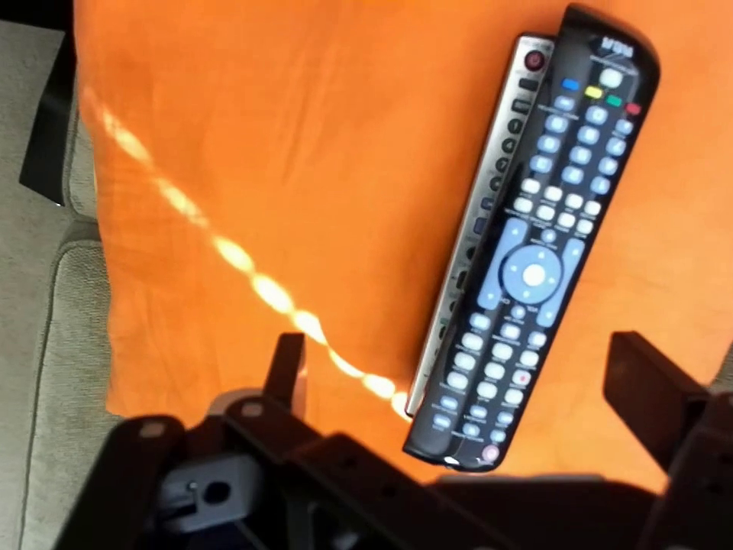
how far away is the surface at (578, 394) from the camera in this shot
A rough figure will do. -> 12 inches
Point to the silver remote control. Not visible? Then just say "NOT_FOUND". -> (479, 224)
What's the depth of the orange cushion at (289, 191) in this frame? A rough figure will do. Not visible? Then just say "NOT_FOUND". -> 11 inches
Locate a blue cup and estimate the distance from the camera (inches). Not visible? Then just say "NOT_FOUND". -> NOT_FOUND
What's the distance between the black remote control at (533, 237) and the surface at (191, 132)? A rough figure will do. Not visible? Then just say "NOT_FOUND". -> 6 inches
